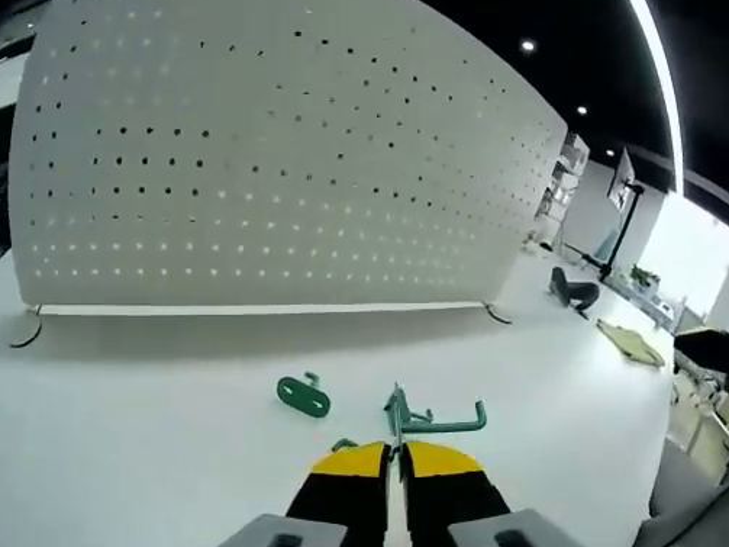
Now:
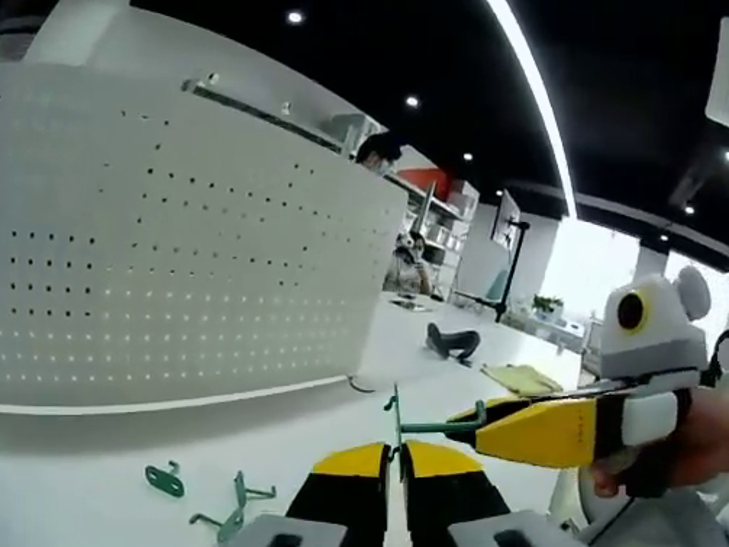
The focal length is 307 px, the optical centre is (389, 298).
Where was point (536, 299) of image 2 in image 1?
[635, 270]
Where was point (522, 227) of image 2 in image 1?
[636, 190]
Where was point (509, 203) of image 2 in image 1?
[626, 163]
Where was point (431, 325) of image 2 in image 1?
[556, 269]
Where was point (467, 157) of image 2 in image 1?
[581, 110]
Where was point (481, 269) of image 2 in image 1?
[591, 226]
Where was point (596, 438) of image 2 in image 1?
moved
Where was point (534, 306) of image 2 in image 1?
[631, 276]
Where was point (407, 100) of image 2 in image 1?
[524, 44]
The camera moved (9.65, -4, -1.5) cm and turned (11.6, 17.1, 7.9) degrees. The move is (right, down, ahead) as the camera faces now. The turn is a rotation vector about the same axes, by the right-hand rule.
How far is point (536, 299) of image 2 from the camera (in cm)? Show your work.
In image 1: (635, 270)
Lens distortion: too large to triangulate
Depth by eye ≈ 371.7 cm
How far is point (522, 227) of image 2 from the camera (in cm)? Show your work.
In image 1: (636, 190)
Lens distortion: too large to triangulate
Depth by eye ≈ 202.4 cm
